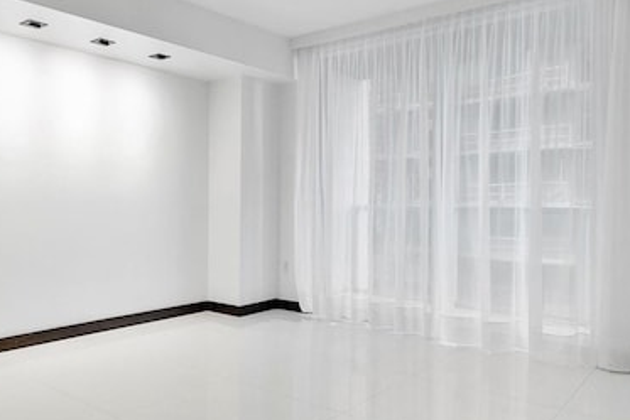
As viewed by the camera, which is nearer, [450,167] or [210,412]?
[210,412]

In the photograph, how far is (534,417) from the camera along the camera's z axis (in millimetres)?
2924

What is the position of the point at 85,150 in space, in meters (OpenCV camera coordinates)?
(-1.93, -0.50, 4.28)

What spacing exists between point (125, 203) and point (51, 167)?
760 millimetres

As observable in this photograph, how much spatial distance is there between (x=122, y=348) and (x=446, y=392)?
7.57 ft

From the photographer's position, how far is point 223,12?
4507mm

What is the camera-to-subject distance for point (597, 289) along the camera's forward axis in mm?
3891

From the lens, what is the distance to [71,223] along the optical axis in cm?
418

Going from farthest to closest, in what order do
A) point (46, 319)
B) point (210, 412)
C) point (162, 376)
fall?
1. point (46, 319)
2. point (162, 376)
3. point (210, 412)

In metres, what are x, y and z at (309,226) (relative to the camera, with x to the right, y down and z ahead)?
(-0.07, 0.17, 5.33)

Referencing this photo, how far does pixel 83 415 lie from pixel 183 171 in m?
2.95

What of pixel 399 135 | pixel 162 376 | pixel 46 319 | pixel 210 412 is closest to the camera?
pixel 210 412

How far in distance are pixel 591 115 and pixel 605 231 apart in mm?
799

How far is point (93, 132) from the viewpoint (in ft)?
14.2

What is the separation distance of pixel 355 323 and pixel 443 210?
132cm

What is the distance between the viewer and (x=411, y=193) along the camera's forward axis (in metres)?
4.73

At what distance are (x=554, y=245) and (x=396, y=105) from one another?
171cm

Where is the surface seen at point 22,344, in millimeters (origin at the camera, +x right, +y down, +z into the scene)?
(-2202, 1021, 3784)

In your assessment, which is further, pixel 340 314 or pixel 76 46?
pixel 340 314

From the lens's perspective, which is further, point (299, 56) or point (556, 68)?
point (299, 56)

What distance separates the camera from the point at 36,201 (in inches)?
154

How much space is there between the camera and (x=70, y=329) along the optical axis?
13.5 feet

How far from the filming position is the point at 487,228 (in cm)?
428
